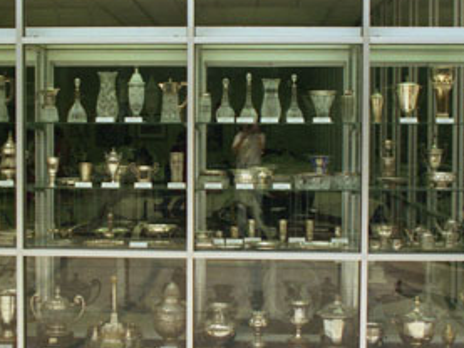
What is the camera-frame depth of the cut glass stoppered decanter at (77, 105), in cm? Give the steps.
Edge pixels: (77, 77), (77, 123)
True size across the line of sight: about 28.4 cm
Apparent size = 123 - 77 = 46 px
Focal length: about 650 px
Depth = focal length * true size / apparent size = 650 * 28.4 / 46 = 401.3 cm
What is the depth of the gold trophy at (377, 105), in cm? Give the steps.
Edge pixels: (377, 92), (377, 123)
True size across the line of sight: about 19.0 cm
Apparent size = 123 - 92 = 31 px
Depth = focal length * true size / apparent size = 650 * 19.0 / 31 = 398.4 cm
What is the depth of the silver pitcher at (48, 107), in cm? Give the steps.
Edge pixels: (49, 86), (49, 123)
True size across the line of sight: about 22.3 cm
Apparent size = 123 - 86 = 37 px
Depth = focal length * true size / apparent size = 650 * 22.3 / 37 = 391.8 cm
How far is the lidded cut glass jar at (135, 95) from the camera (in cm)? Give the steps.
Edge pixels: (136, 67), (136, 117)
True size across the line of sight: about 30.8 cm
Apparent size = 117 - 67 = 50 px
Depth = focal length * true size / apparent size = 650 * 30.8 / 50 = 400.4 cm
